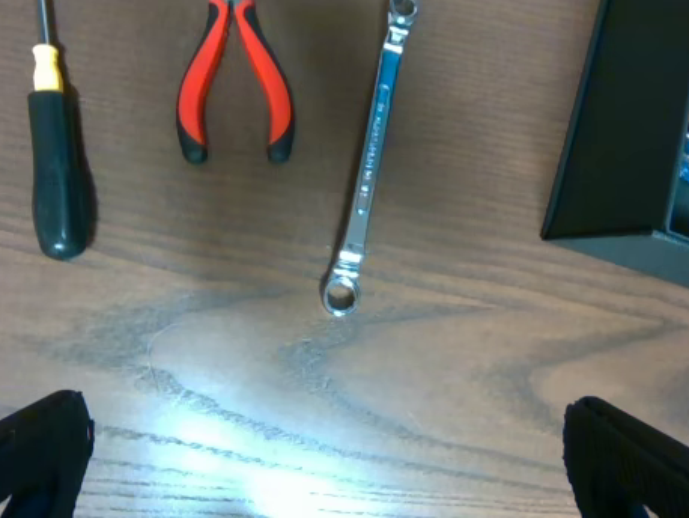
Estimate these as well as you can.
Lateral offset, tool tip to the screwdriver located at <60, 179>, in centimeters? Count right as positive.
-11.8
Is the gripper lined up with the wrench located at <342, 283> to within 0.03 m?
no
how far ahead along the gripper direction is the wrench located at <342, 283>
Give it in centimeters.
13.8
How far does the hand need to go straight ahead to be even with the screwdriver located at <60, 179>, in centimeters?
13.5
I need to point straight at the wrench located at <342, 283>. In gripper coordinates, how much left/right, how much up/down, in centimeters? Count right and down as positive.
(0.6, 5.0)
